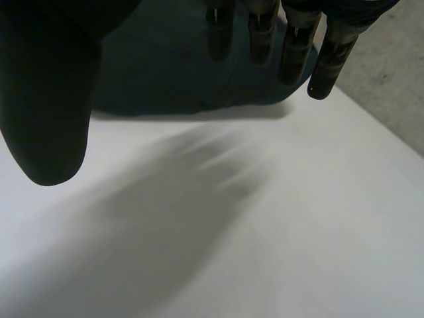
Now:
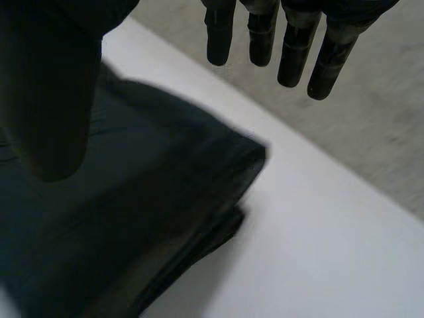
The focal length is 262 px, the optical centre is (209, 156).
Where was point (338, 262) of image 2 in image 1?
[400, 249]
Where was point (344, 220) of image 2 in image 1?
[410, 208]
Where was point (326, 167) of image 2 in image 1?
[396, 151]
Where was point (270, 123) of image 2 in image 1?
[339, 99]
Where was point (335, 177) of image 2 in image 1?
[404, 162]
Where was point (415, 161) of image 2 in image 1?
out of view
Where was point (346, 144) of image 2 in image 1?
[422, 128]
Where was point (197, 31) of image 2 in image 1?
out of view
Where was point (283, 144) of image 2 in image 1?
[352, 122]
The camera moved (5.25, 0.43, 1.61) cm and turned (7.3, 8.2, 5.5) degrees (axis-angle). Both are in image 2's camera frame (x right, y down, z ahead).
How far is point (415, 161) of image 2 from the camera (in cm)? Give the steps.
In image 1: out of view, so can't triangulate
Estimated depth: about 54.9 cm
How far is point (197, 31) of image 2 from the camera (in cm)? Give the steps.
In image 1: out of view, so can't triangulate
Estimated depth: about 70.9 cm
